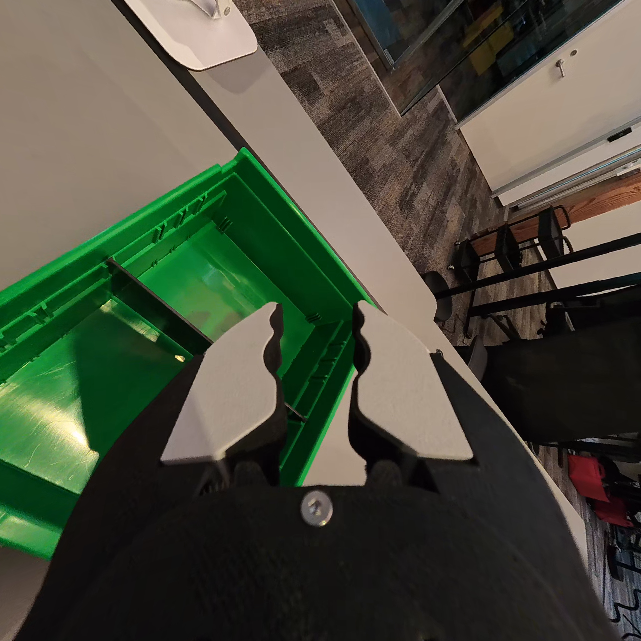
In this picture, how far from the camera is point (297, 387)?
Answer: 11.6 inches.
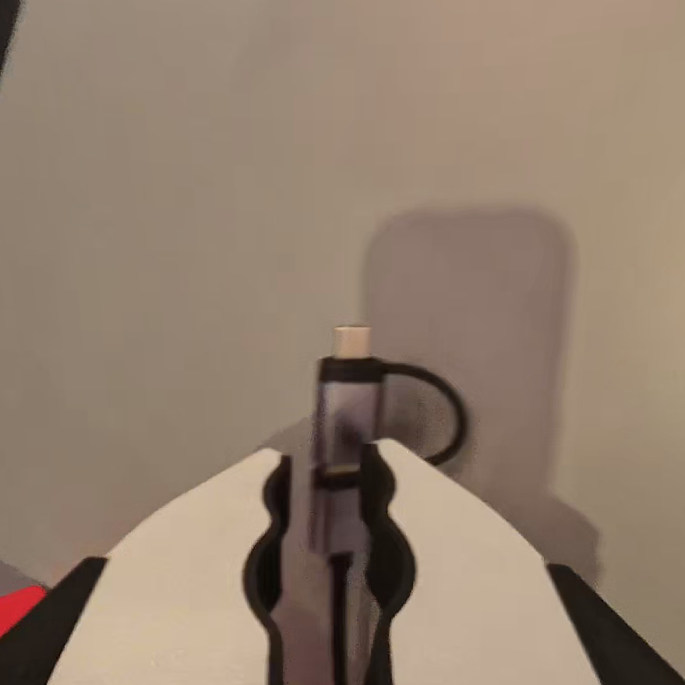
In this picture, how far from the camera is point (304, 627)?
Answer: 7.2 inches.
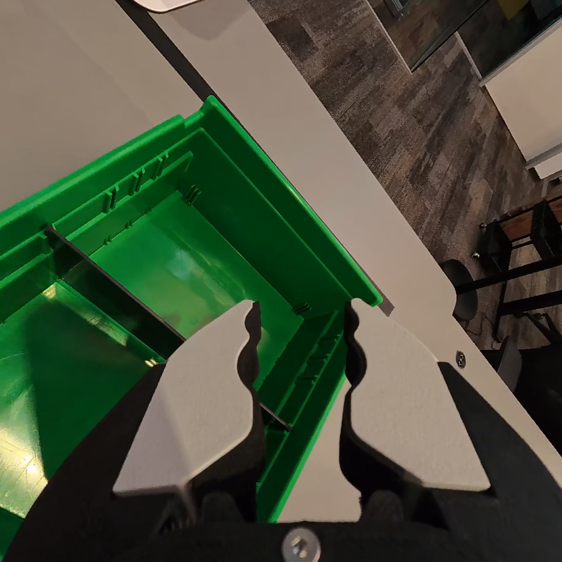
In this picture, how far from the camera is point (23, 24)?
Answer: 12.2 inches.
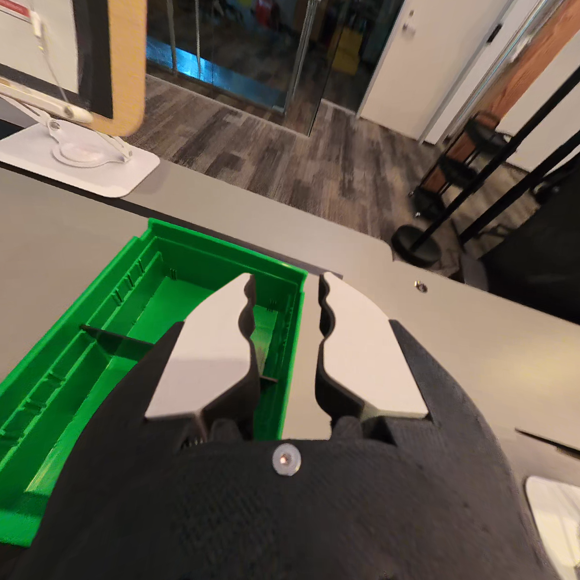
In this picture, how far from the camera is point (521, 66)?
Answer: 70.5 inches.
